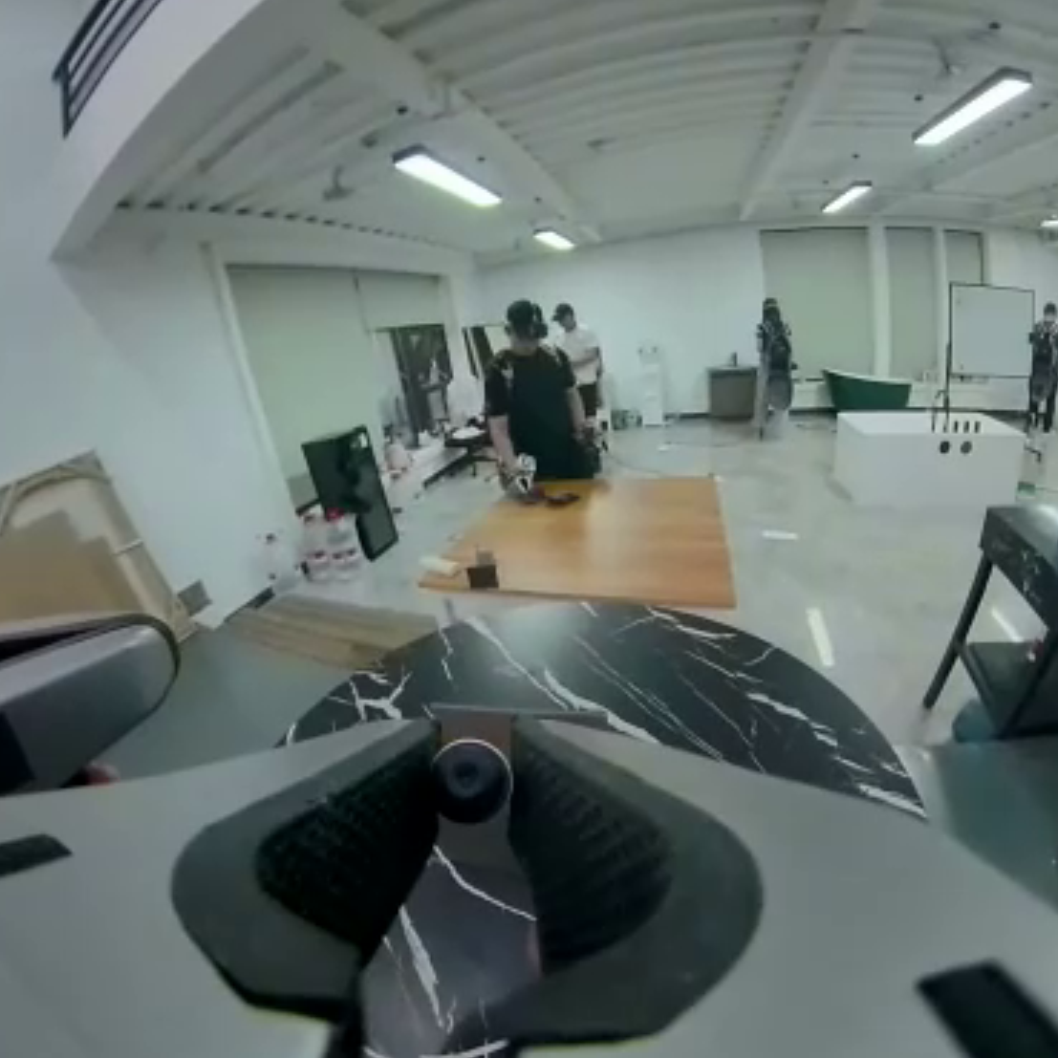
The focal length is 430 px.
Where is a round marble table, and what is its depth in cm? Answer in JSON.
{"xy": [695, 663], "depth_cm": 58.4}
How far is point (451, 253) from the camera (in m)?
5.696
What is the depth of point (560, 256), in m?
5.522
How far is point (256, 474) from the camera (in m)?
3.317
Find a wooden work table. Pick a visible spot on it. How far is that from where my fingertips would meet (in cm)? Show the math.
Where the fingertips would meet: pixel (447, 709), depth ~ 10.7 cm
Wooden work table: pixel (632, 534), depth ~ 158.6 cm
Forward = object depth - fingertip depth = 158.6 - 10.7 = 147.9 cm
Right of the fingertips ~ 60.6 cm
Down from the fingertips ~ 5.8 cm
Distance = sqrt(forward**2 + right**2 + down**2) = sqrt(147.9**2 + 60.6**2 + 5.8**2) = 159.9 cm
